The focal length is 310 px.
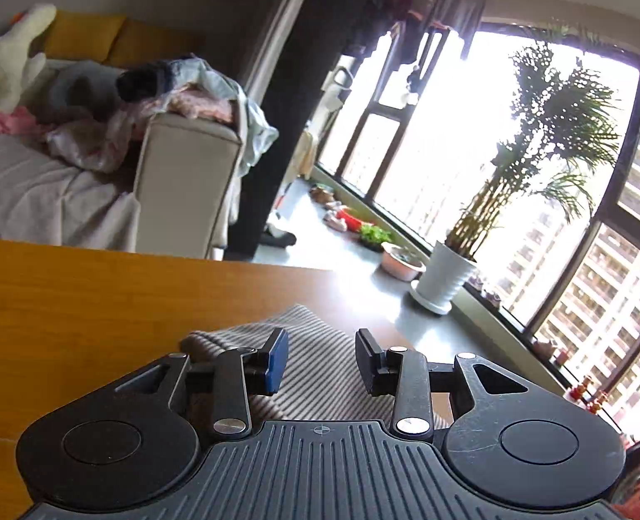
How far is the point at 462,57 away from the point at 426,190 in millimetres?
1182

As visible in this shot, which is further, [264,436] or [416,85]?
[416,85]

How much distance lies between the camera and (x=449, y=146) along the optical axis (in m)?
2.322

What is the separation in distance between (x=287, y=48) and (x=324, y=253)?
4.191 ft

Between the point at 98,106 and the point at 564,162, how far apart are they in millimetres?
2348

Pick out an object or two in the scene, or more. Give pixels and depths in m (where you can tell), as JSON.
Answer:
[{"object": "orange wooden table", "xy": [90, 310], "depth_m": 0.247}, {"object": "potted palm", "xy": [444, 277], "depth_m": 1.759}, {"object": "brown-and-cream striped garment", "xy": [320, 395]}]

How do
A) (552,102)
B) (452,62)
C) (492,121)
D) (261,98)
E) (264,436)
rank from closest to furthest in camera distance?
(264,436) < (261,98) < (552,102) < (492,121) < (452,62)

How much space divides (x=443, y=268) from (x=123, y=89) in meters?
1.761

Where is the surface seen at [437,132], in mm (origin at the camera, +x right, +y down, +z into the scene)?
(1023, -1111, 2414)

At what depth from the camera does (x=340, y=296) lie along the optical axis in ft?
1.600

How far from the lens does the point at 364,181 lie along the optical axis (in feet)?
10.568

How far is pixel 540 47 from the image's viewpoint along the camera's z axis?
1268 millimetres

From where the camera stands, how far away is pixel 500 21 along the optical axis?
5.734 ft

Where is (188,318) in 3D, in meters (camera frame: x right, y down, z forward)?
(-0.140, 0.062, 0.308)

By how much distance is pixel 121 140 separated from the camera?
612 millimetres

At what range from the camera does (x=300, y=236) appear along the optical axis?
2.116 meters

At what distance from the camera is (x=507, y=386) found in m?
0.071

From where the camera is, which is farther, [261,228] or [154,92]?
[261,228]
